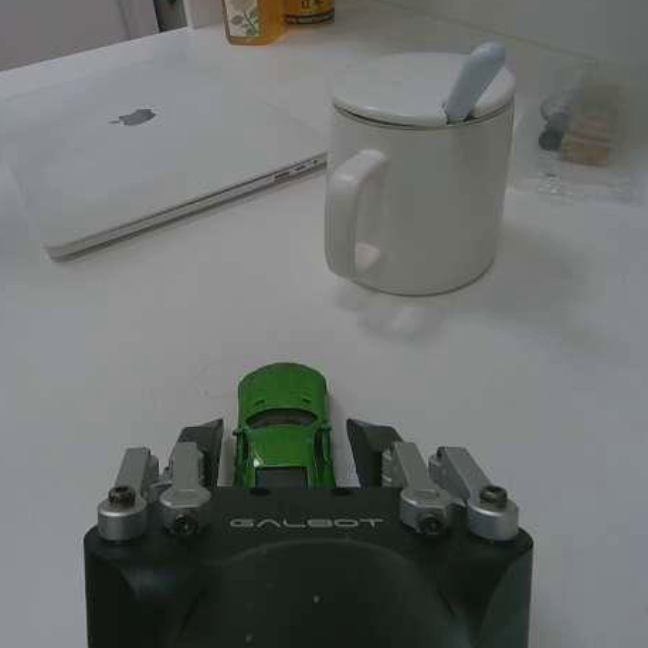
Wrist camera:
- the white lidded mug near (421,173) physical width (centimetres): 8.2
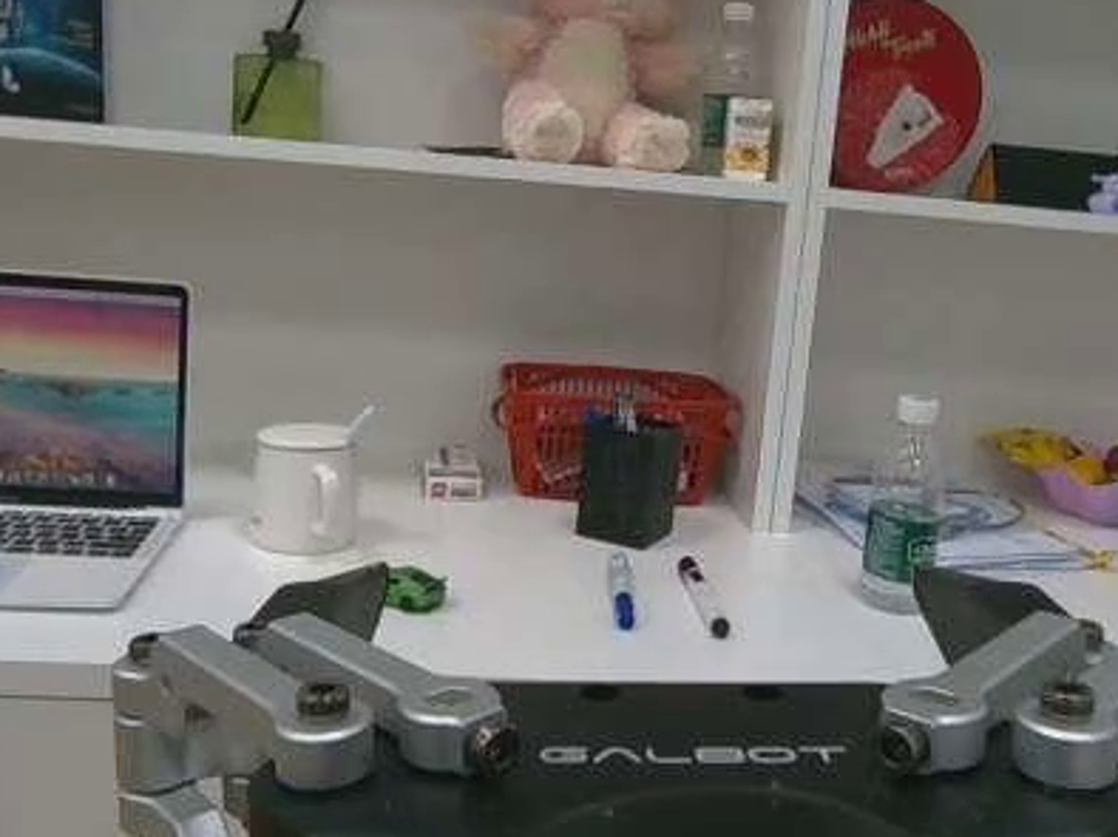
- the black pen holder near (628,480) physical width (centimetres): 9.0
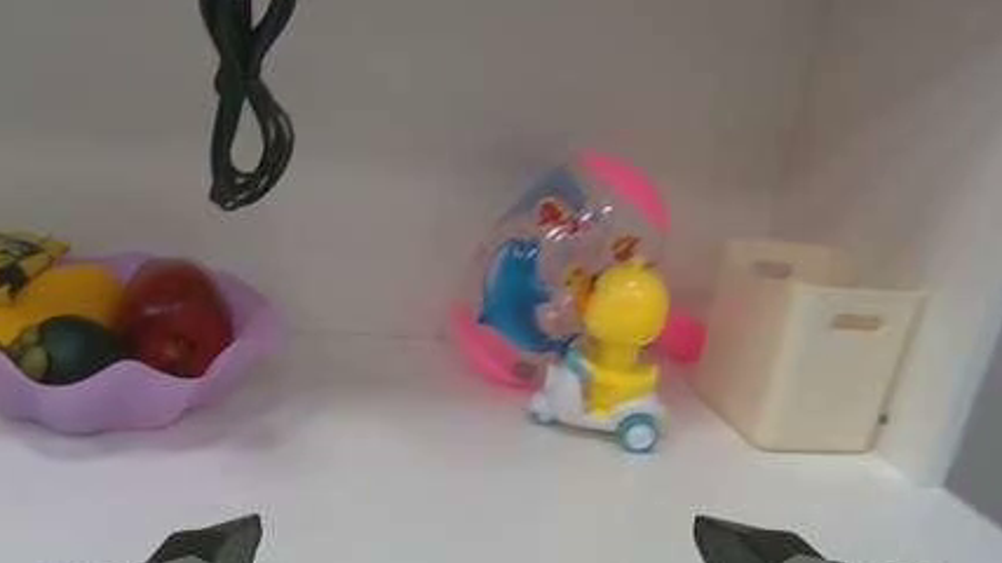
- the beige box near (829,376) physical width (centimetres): 13.5
